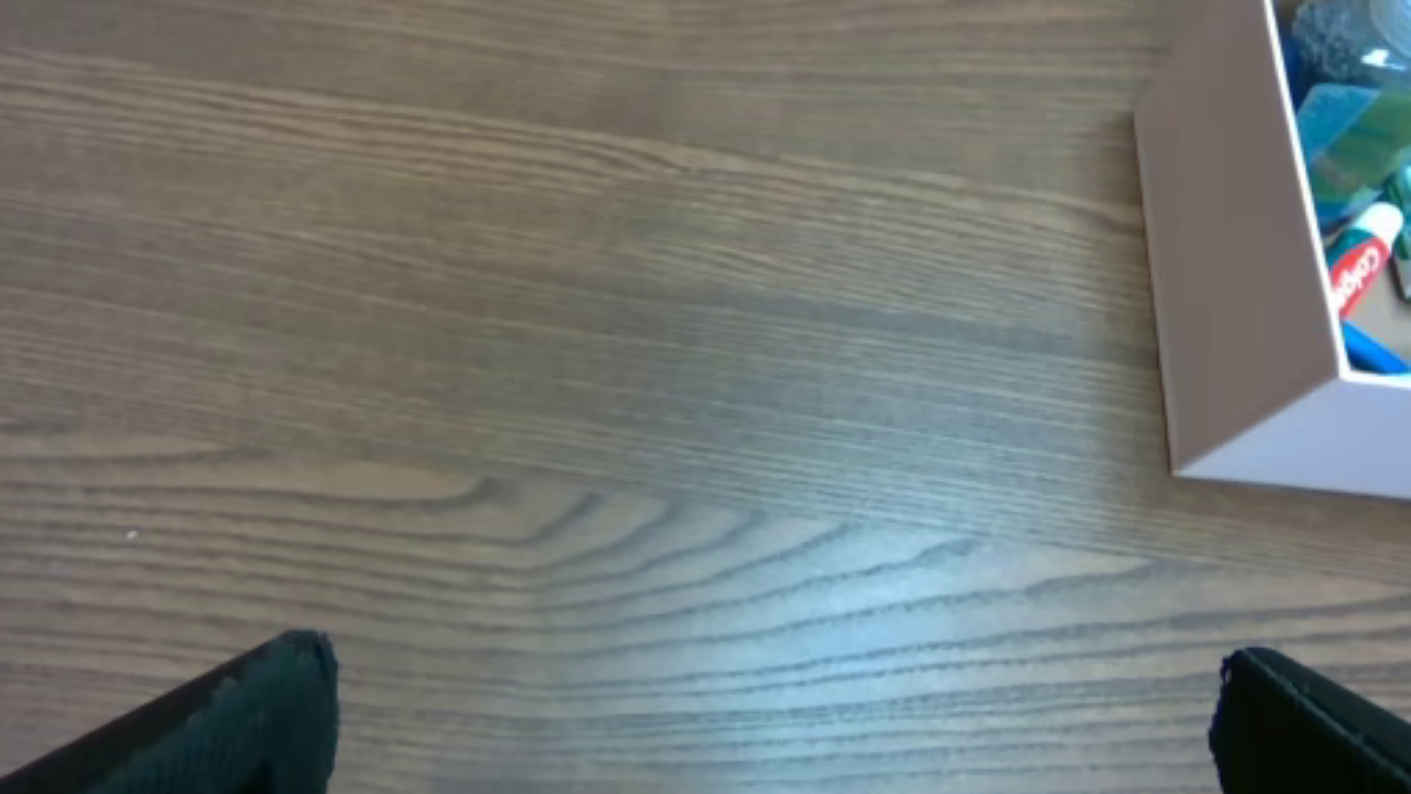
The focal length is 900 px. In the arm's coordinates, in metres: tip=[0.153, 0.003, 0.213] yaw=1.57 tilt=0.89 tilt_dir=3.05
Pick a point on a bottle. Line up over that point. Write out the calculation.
Bottle: pixel (1404, 56)
Spot straight below the gripper: (701, 742)
Gap right in the picture ≈ 0.231 m
Gap up in the picture ≈ 0.218 m
Picture right, in the arm's axes = (cos(yaw), sin(yaw)) = (cos(1.57), sin(1.57)) = (0.001, 1.000)
Picture up, in the arm's axes = (-sin(yaw), cos(yaw)) = (-1.000, 0.001)
Move = gap right · picture right + gap up · picture up = 0.231 · (0.001, 1.000) + 0.218 · (-1.000, 0.001) = (-0.218, 0.231) m
New position = tip + move = (0.153, 0.003) + (-0.218, 0.231) = (-0.065, 0.234) m
Length of the move = √((-0.218)² + 0.231²) = 0.318 m
Lined up before the move (within 0.02 m)? 0.318 ≥ 0.02, so no
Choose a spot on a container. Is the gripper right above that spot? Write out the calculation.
Container: pixel (1287, 419)
Spot straight below the gripper: (701, 742)
Gap right in the picture ≈ 0.184 m
Gap up in the picture ≈ 0.096 m
Picture right, in the arm's axes = (cos(yaw), sin(yaw)) = (cos(1.57), sin(1.57)) = (0.001, 1.000)
Picture up, in the arm's axes = (-sin(yaw), cos(yaw)) = (-1.000, 0.001)
Move = gap right · picture right + gap up · picture up = 0.184 · (0.001, 1.000) + 0.096 · (-1.000, 0.001) = (-0.096, 0.184) m
New position = tip + move = (0.153, 0.003) + (-0.096, 0.184) = (0.057, 0.187) m
Length of the move = √((-0.096)² + 0.184²) = 0.208 m
Lined up (within 0.02 m)? 0.208 ≥ 0.02, so no
